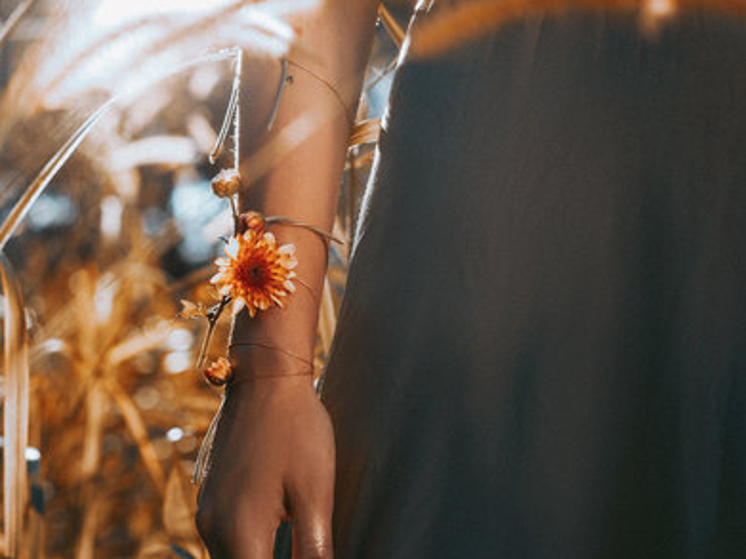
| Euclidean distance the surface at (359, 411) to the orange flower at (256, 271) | 0.094 m. |
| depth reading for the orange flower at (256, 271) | 0.639 m. |
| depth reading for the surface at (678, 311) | 0.603 m. |
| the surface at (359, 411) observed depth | 0.636 m. |
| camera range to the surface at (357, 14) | 0.667 m. |
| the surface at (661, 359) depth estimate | 0.606 m. |
